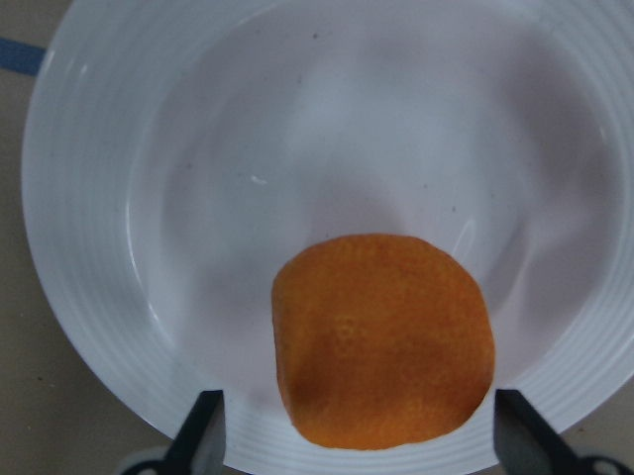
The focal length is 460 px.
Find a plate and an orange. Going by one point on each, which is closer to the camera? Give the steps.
Plate: pixel (208, 139), depth ≈ 15.3 cm
Orange: pixel (386, 350), depth ≈ 12.6 cm
Comparison: 12.6 < 15.3
Closer to the camera: orange
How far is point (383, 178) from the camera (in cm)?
17.0
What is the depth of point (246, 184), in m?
0.167
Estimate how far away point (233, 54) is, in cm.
13.7
